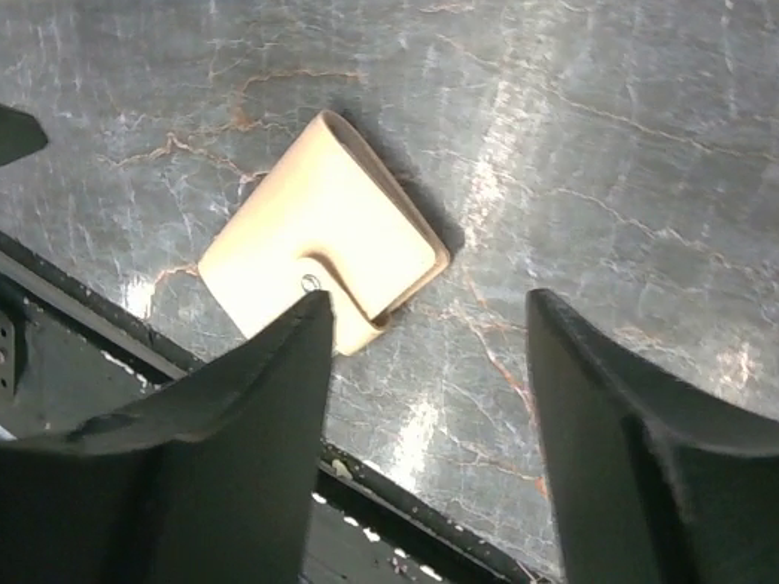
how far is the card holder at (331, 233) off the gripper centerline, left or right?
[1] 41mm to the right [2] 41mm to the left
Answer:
[2]
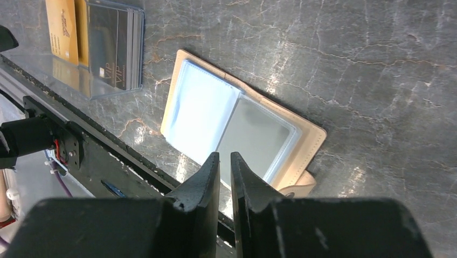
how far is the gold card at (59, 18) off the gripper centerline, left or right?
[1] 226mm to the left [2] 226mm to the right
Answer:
[1]
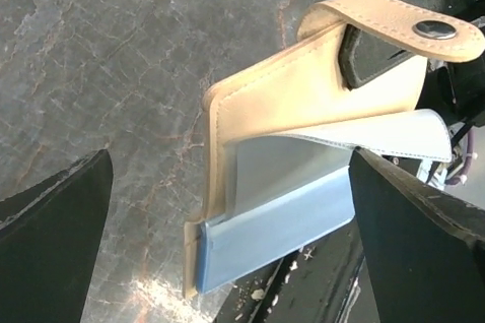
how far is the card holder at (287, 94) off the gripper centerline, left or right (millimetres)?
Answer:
17mm to the right.
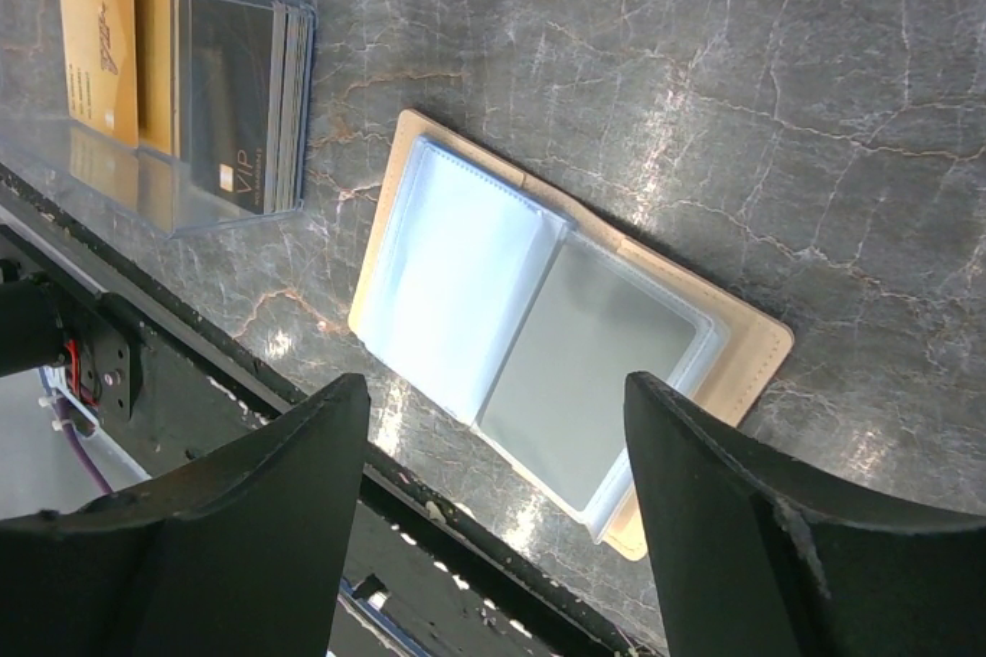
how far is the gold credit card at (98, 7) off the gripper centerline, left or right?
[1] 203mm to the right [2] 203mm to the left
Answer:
[2]
